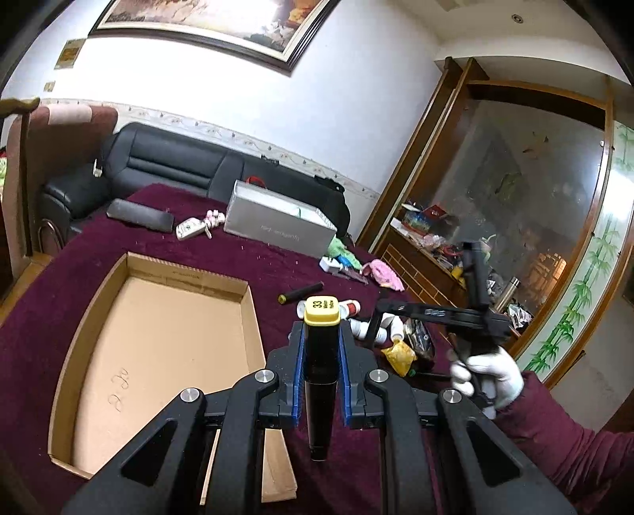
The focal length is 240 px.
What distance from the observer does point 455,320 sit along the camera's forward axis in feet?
0.74

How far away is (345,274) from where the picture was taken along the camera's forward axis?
67.2 centimetres

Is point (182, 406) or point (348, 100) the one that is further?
point (348, 100)

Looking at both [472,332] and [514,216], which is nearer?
[472,332]

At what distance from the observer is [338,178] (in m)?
1.87

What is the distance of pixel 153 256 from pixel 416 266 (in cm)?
131.2

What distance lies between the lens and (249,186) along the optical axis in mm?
673

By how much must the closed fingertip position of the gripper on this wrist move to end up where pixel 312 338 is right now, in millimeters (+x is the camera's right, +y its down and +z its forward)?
(-2, -6, -33)

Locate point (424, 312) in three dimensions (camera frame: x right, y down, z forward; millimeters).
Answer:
(118, 48, 245)

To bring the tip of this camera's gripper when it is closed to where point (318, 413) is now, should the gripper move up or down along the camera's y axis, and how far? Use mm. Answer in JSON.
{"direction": "down", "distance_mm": 41}

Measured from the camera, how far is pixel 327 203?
1726 millimetres

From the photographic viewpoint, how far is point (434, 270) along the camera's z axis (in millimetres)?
1214

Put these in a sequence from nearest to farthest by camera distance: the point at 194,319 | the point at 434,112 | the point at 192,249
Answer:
the point at 194,319
the point at 192,249
the point at 434,112

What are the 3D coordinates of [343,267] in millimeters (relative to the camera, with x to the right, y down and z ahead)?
(74, -3, 672)

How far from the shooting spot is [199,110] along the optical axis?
1.25 meters

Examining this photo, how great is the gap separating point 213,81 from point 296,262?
1524mm

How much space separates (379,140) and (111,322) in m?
2.08

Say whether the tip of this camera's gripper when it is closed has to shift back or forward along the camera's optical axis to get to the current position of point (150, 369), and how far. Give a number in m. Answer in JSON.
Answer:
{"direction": "forward", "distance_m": 0.062}

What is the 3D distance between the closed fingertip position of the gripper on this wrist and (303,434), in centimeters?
16.8

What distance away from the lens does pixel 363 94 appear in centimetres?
152.5

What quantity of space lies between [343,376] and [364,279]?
0.63 m

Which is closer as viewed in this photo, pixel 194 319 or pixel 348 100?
pixel 194 319

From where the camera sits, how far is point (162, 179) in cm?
116.8

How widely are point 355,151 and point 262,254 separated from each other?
160.0 centimetres

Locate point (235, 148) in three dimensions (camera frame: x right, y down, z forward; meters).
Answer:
(-0.572, -0.845, 1.499)

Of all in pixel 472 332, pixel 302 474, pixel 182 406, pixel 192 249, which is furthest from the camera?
pixel 192 249

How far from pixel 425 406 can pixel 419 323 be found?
43.3cm
